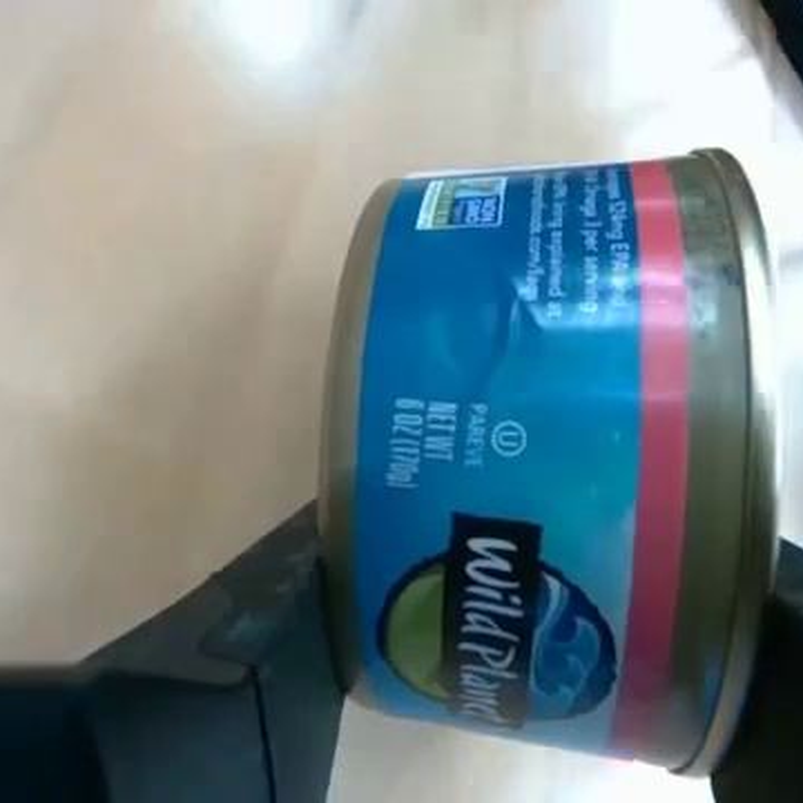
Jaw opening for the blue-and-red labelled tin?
about 4.9 centimetres
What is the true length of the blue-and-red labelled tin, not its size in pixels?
about 7.3 centimetres
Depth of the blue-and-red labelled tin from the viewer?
about 7.9 centimetres
